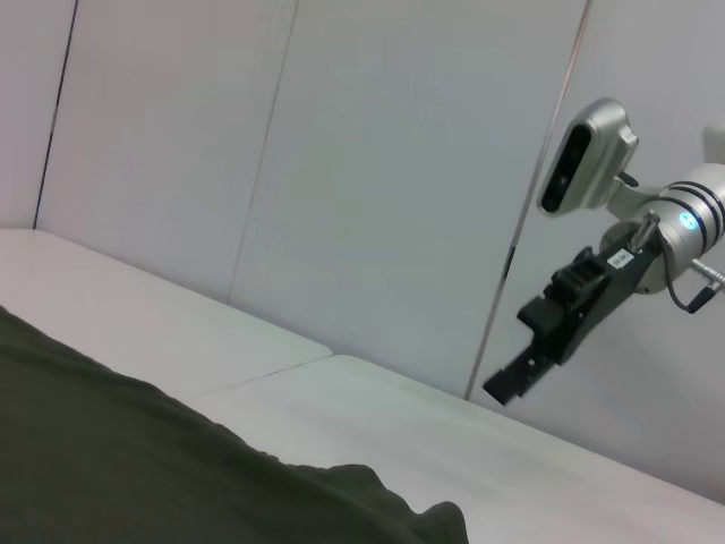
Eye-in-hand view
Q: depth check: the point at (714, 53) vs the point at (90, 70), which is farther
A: point at (90, 70)
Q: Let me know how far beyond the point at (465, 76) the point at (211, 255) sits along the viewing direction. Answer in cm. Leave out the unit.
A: 16.5
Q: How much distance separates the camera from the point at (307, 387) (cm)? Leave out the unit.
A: 73.2
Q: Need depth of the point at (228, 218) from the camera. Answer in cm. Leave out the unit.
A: 96.0
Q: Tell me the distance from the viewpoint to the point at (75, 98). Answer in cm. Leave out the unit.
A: 104.5
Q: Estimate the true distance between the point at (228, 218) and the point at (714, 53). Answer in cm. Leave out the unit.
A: 61.5
